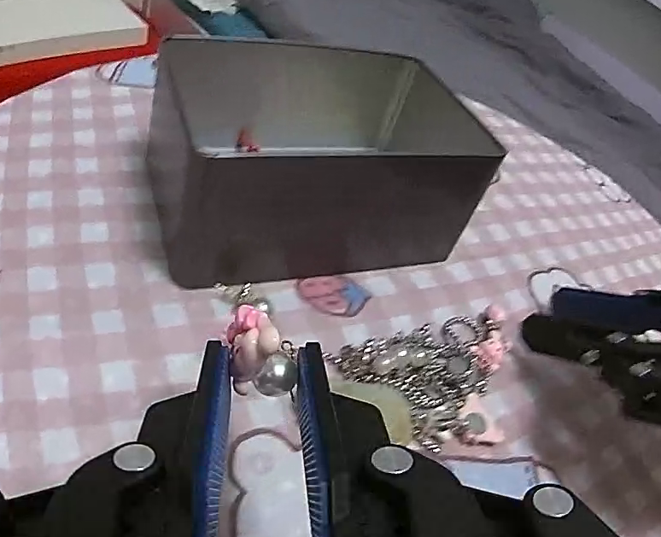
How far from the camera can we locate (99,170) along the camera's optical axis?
238 mm

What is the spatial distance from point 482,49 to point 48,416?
1.218 metres

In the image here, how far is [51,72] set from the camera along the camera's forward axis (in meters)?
0.925

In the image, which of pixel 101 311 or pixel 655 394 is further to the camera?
pixel 101 311

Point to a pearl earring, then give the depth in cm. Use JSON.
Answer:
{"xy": [272, 368], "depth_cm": 12.0}

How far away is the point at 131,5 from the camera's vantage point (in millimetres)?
1253

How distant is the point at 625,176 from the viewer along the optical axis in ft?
2.944

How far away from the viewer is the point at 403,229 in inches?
9.09

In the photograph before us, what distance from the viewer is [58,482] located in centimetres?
13.9

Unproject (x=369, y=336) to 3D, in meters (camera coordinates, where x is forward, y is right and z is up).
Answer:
(0.218, 0.016, -0.028)

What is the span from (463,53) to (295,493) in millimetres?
1109

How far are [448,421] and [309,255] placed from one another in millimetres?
88

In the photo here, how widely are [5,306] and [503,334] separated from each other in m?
0.216

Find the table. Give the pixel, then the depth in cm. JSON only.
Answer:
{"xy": [56, 317], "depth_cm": 17.8}

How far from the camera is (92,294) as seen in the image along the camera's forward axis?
19.0 cm

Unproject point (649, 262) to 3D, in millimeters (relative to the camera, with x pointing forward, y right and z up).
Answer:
(335, 234, 0)

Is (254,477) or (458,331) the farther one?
(458,331)

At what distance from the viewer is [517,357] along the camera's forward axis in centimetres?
23.5

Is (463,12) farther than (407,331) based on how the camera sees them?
Yes
